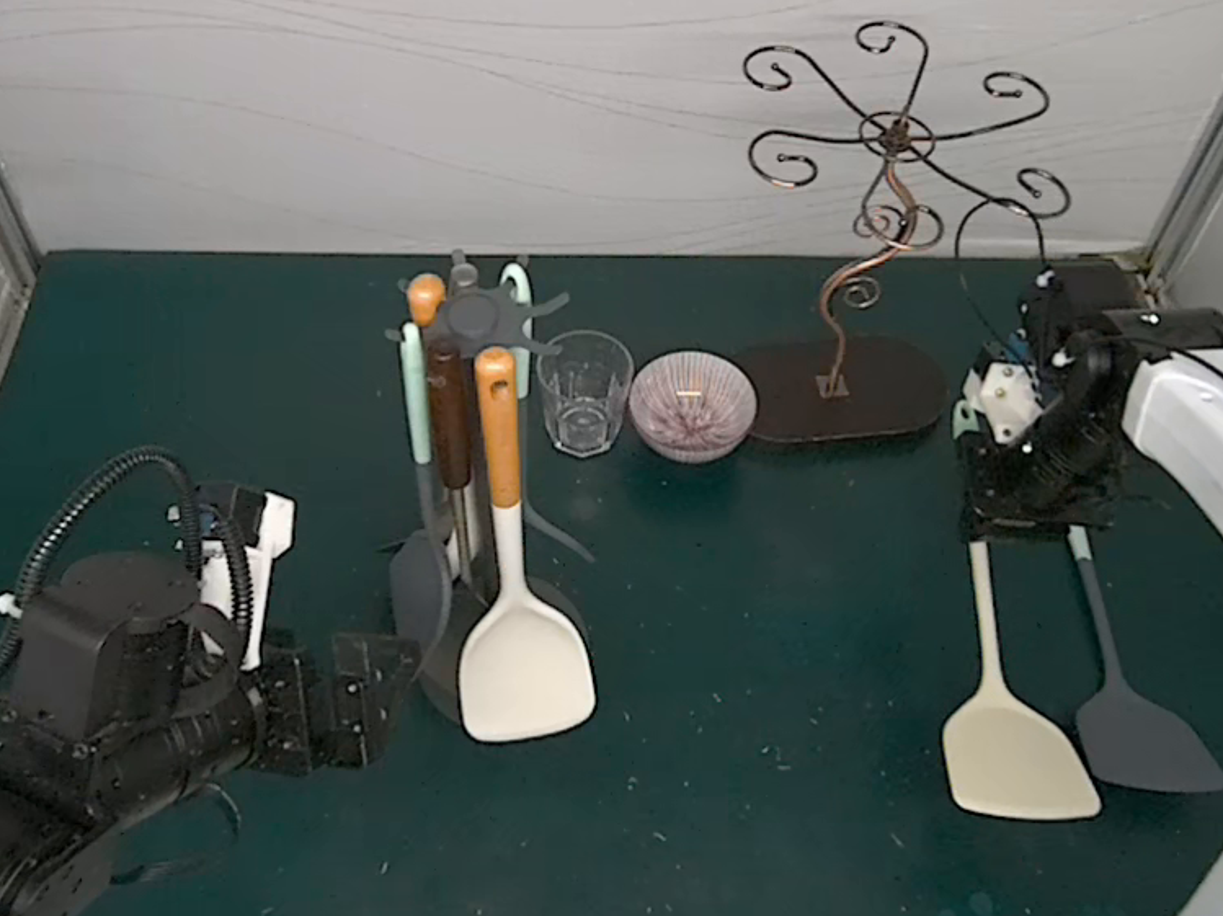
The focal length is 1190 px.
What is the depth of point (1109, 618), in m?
0.964
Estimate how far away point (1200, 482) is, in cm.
60.7
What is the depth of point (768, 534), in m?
1.080
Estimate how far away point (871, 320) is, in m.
1.017
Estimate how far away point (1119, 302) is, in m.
0.749
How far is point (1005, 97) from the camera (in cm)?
90.4
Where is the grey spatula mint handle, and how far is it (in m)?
(1114, 720), 0.922 m
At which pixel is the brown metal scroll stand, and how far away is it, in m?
(833, 387), 1.111 m
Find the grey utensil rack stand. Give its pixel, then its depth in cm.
(480, 319), 64.8 cm
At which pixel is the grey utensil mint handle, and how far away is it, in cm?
(420, 559), 88.5 cm
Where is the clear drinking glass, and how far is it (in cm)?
(582, 373), 108.5 cm
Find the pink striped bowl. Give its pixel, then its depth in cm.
(693, 405), 110.1 cm
